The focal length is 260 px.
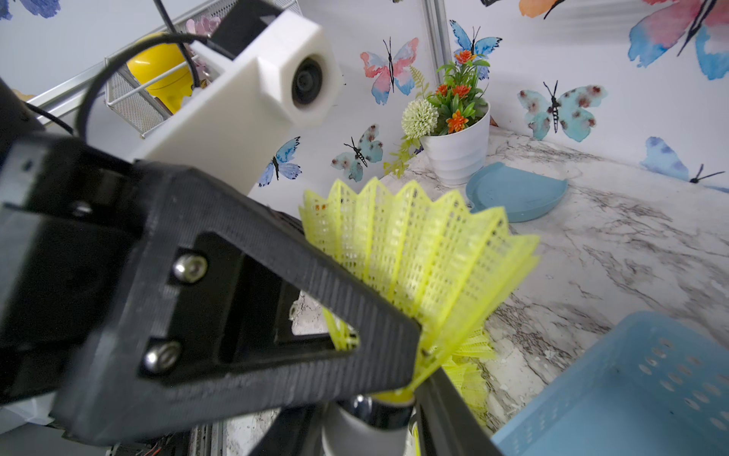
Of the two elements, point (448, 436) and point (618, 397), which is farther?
point (618, 397)

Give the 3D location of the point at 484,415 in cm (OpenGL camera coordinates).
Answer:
(12.2, -18.2, -26.3)

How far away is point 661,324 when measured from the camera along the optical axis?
193mm

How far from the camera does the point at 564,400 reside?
216 mm

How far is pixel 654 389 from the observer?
221 mm

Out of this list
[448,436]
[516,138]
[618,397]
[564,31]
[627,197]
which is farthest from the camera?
[516,138]

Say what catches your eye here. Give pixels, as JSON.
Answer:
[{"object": "held shuttlecock", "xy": [417, 256]}]

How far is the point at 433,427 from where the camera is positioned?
0.234ft

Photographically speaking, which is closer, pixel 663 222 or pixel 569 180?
pixel 663 222

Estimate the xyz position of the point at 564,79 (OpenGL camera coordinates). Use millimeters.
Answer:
(327, 226, -419)

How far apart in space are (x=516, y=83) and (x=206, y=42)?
57.4 cm

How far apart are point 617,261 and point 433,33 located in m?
0.548

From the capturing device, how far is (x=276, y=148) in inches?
3.93

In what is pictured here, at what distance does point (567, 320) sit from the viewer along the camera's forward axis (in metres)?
0.290

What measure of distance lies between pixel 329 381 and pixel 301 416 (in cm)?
1.2

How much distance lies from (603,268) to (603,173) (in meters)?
0.177

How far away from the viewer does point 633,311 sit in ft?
0.897

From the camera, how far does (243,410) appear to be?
0.058m
